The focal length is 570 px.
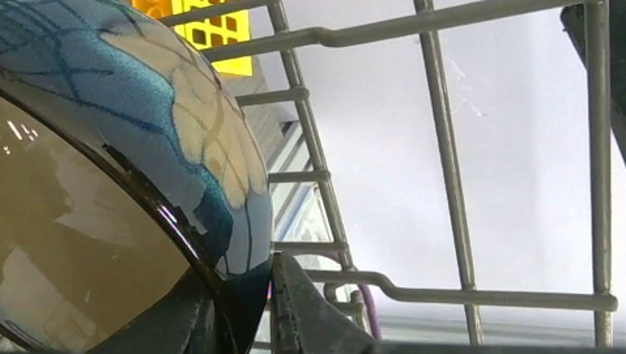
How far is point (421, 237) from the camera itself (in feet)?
2.07

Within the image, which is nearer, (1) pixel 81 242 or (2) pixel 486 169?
(1) pixel 81 242

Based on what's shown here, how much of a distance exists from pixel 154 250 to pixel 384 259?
1.740 ft

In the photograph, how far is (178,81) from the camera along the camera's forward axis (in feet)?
0.35

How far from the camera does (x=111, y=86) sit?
94 millimetres

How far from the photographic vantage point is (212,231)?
0.343ft

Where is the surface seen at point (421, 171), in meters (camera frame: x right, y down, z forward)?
(0.107, -0.005, 0.582)

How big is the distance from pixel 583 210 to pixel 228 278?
0.52 meters

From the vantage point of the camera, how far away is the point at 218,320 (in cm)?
10.9

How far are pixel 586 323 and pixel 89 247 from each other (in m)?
0.61

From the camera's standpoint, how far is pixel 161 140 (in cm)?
9.7

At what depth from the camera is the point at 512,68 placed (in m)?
0.50

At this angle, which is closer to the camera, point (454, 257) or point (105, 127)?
point (105, 127)

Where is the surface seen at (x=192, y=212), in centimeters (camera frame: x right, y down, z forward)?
(-2.2, 0.6, 10.1)

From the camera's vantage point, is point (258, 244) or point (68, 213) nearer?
point (258, 244)

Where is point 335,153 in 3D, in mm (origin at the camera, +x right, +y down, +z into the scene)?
(22, -24, 600)

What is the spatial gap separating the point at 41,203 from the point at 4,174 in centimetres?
1.3

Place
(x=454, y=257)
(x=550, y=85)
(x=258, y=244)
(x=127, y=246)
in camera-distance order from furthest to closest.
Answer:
(x=454, y=257) > (x=550, y=85) > (x=127, y=246) > (x=258, y=244)

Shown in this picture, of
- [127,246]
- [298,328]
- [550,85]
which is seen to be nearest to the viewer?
[298,328]

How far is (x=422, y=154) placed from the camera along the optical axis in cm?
57.0

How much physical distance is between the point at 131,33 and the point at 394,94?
0.45m

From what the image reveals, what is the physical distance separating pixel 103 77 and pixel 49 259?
0.310 ft

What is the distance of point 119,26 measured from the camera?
4.15 inches
